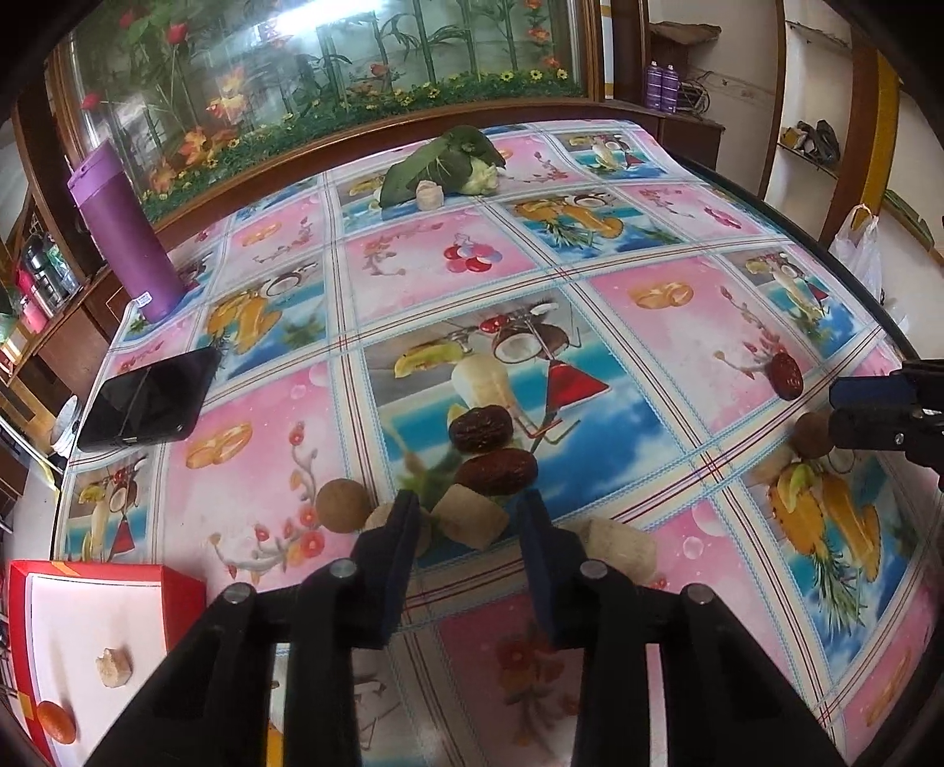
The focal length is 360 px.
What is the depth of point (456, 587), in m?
0.123
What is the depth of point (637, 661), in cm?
4.8
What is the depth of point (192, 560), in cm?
13.5
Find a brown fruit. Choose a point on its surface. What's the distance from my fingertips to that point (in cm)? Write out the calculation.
Where the fingertips would meet: at (466, 501), depth ≈ 13.1 cm
Brown fruit: at (500, 472), depth ≈ 13.6 cm
Ahead = object depth - fingertip depth = 13.6 - 13.1 = 0.5 cm
Right of the fingertips ≈ 1.3 cm
Down from the fingertips ≈ -1.0 cm
Straight-line distance = √(ahead² + right² + down²) = √(0.5² + 1.3² + (-1.0)²) = 1.7 cm
